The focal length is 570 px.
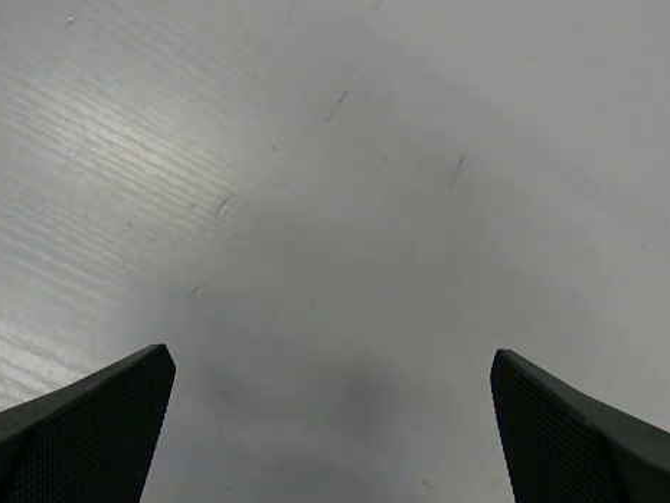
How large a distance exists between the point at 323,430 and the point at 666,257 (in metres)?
0.207

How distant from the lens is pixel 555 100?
28.0 cm

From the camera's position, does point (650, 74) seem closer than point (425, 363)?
No

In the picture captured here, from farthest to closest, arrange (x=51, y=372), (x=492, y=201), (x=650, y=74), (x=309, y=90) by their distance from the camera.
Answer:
(x=650, y=74) → (x=492, y=201) → (x=309, y=90) → (x=51, y=372)

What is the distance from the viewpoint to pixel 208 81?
0.237 metres

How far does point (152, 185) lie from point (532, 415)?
0.175 metres

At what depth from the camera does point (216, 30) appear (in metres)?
0.237

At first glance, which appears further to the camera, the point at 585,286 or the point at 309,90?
the point at 585,286

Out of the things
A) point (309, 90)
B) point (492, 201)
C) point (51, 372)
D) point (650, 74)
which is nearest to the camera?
point (51, 372)

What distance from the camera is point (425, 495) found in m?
0.262

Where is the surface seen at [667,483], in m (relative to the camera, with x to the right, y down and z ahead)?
(0.040, 0.028, 0.064)

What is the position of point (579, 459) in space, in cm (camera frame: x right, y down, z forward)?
(4.1, 3.4, 9.0)

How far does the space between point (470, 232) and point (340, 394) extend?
0.097 meters

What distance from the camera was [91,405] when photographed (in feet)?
0.344

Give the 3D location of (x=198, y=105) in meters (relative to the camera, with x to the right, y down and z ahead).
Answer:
(-0.056, -0.059, 0.236)

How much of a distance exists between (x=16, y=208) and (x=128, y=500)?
0.142 meters

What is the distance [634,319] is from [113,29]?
11.16 inches

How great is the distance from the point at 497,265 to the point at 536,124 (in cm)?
7.2

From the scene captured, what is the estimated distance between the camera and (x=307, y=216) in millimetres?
248

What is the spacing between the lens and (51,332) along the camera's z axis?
0.725ft

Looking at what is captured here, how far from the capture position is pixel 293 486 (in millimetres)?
246

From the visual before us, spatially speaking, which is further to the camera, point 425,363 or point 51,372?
point 425,363

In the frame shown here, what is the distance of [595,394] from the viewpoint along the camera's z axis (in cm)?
28.8
